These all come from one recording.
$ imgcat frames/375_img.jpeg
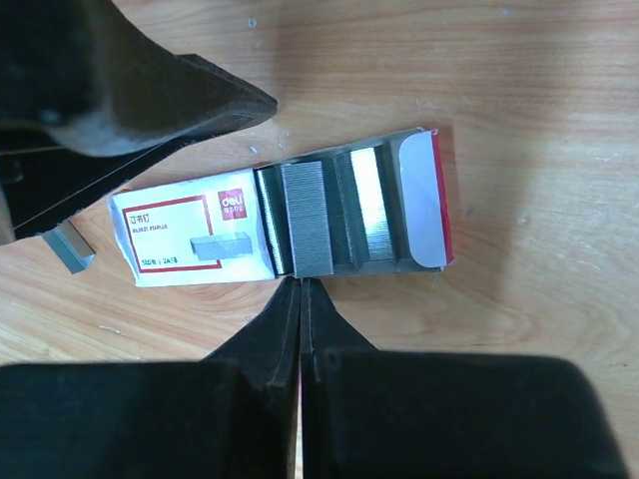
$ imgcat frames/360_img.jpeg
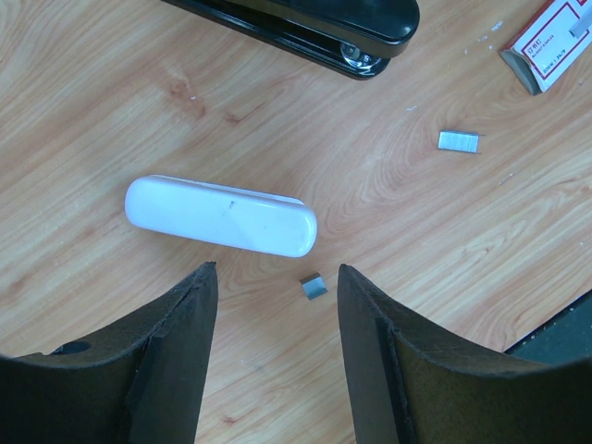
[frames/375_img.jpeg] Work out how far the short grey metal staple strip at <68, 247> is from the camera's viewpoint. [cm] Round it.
From where the picture was taken, the short grey metal staple strip at <68, 247> is about 19 centimeters away.
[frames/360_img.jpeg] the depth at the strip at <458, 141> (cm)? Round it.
The scene depth at the strip at <458, 141> is 28 centimeters.
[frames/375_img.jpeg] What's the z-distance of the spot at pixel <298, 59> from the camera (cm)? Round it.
Judging by eye, the spot at pixel <298, 59> is 13 centimeters from the camera.
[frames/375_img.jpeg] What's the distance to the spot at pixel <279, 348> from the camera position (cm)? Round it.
The distance between the lens and the spot at pixel <279, 348> is 8 centimeters.
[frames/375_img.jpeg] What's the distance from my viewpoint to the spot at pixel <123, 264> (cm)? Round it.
The camera's distance to the spot at pixel <123, 264> comes out to 19 centimeters.
